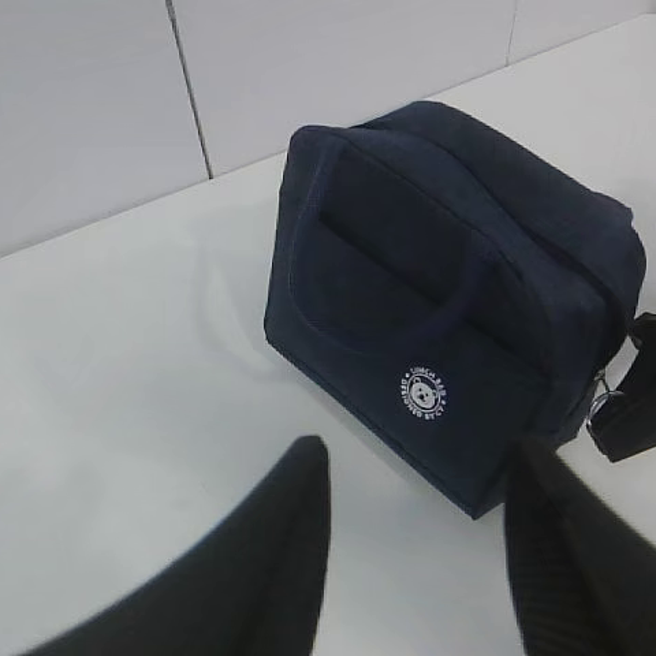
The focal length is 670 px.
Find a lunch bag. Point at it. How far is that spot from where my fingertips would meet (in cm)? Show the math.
Where the fingertips would meet: pixel (421, 504), depth ≈ 12.0 cm
Lunch bag: pixel (433, 302), depth ≈ 38.6 cm
Ahead = object depth - fingertip depth = 38.6 - 12.0 = 26.6 cm
Right of the fingertips ≈ 1.3 cm
Down from the fingertips ≈ -3.7 cm
Straight-line distance = sqrt(ahead^2 + right^2 + down^2) = sqrt(26.6^2 + 1.3^2 + (-3.7)^2) = 26.9 cm
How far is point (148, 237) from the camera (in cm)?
62.4
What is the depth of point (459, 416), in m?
0.408
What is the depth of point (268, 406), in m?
0.504
